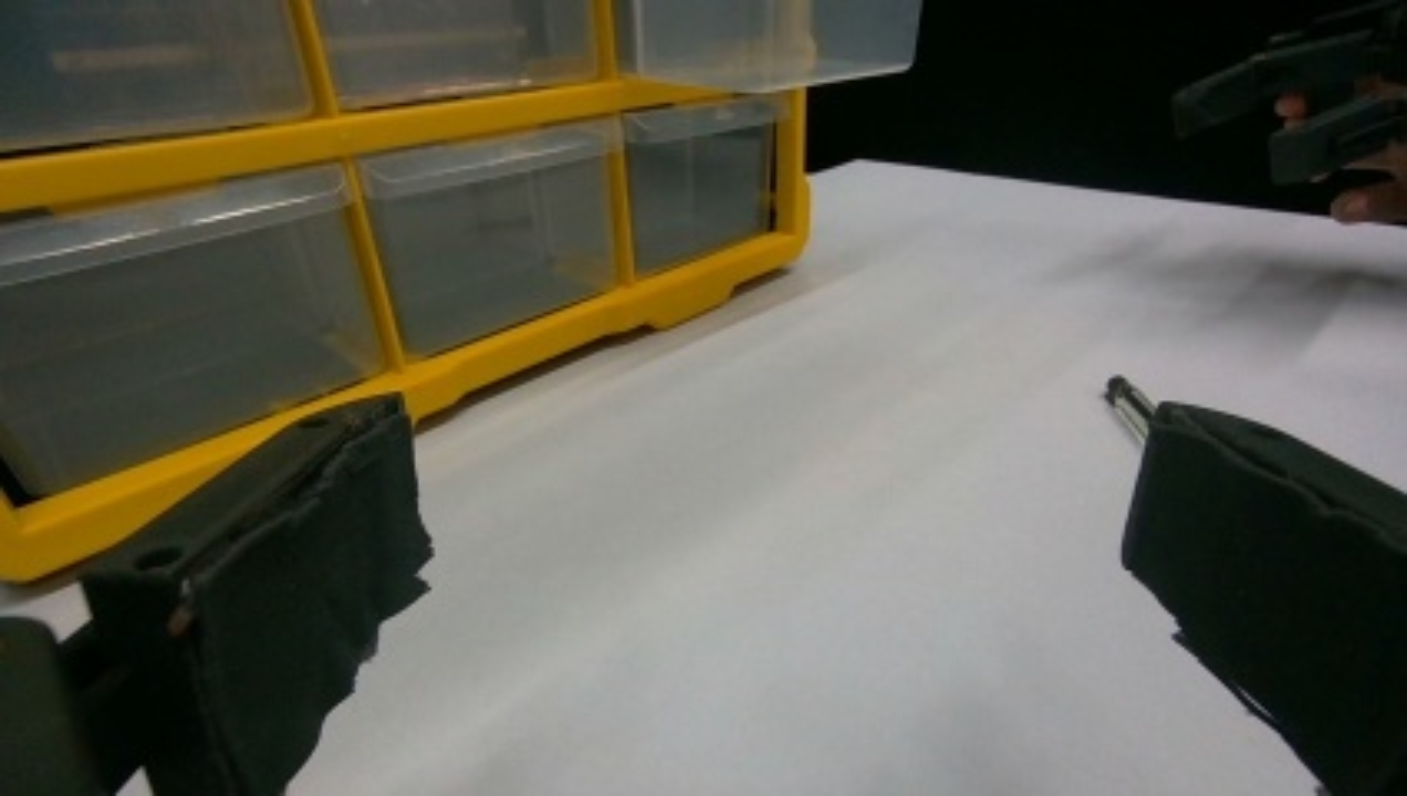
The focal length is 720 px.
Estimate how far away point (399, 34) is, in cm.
25.0
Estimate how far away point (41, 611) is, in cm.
21.0
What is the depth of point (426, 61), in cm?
25.9
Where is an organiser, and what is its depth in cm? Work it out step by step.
Location: (489, 207)
Endpoints: (486, 141), (526, 319)
Span in the image = sqrt((526 - 486)**2 + (319 - 141)**2) = 182 px
True span ~ 7.9 cm
Distance from the camera = focal length * true span / span in the image = 720 * 7.9 / 182 = 31.3 cm
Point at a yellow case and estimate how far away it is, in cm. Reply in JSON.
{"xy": [54, 529], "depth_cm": 21.1}
